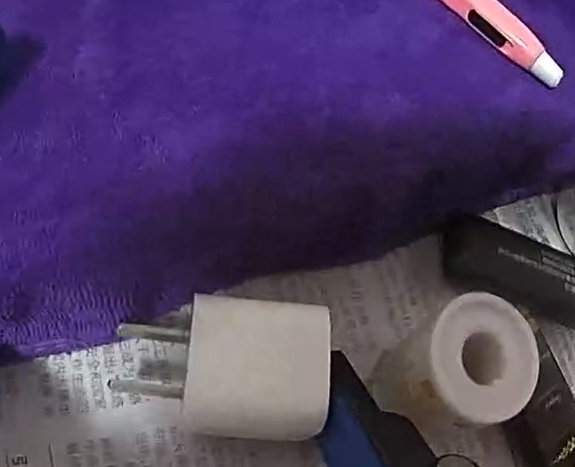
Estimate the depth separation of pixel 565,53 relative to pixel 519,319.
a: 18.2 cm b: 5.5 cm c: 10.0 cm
c
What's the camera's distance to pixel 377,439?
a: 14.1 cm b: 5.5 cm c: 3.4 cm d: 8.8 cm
d
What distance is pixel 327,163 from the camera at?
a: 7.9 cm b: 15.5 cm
b
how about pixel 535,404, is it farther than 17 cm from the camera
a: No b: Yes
a
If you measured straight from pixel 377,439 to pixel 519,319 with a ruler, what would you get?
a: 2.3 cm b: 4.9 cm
b
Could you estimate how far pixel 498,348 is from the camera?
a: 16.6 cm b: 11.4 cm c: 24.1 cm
b
